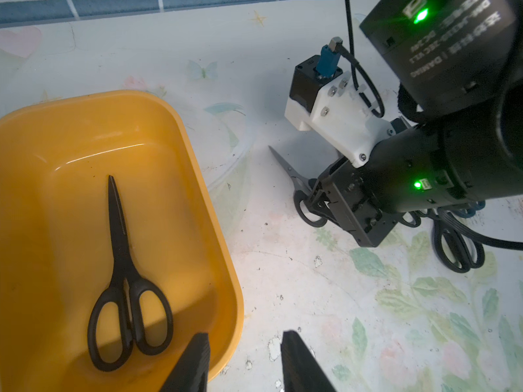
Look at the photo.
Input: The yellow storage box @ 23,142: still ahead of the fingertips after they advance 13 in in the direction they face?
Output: No
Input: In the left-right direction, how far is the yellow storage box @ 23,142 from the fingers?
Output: I'd say 19.8 cm left.
